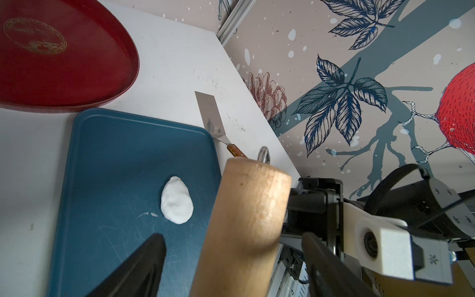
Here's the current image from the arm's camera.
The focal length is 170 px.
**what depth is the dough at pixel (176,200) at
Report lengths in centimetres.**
Roughly 30.5 centimetres.

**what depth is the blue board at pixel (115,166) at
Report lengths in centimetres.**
Roughly 27.9 centimetres.

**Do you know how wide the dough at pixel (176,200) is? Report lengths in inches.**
Roughly 2.1 inches.

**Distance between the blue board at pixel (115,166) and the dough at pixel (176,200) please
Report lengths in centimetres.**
Roughly 11.4 centimetres.

